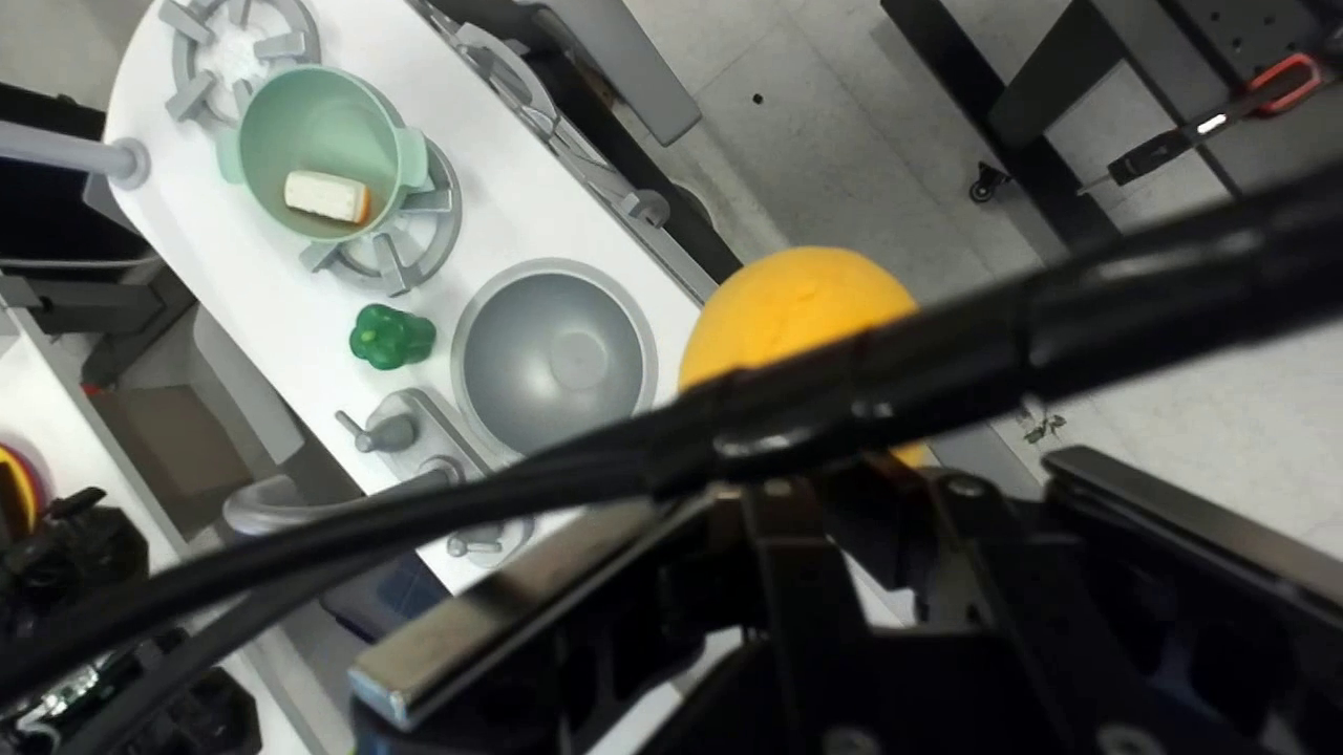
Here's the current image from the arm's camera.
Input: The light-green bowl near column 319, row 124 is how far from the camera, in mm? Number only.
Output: 544
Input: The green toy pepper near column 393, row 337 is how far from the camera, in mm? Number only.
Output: 544
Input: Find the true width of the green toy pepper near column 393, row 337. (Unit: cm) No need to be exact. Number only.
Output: 6
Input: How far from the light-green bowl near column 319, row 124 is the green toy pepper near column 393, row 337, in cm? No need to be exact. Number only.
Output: 16
